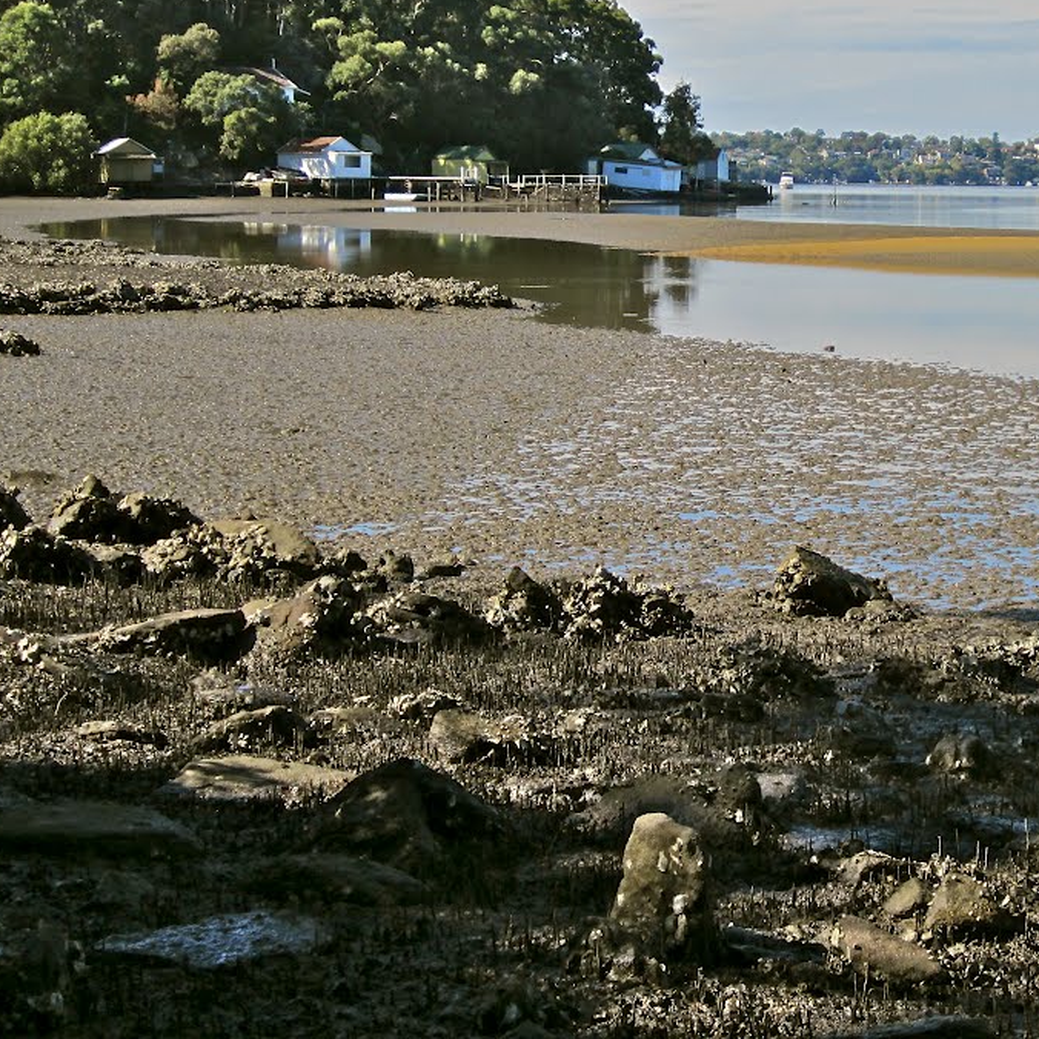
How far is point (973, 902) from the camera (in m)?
4.582
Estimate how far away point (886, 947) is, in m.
4.340
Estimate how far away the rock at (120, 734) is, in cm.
618.4
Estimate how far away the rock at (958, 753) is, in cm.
615.2
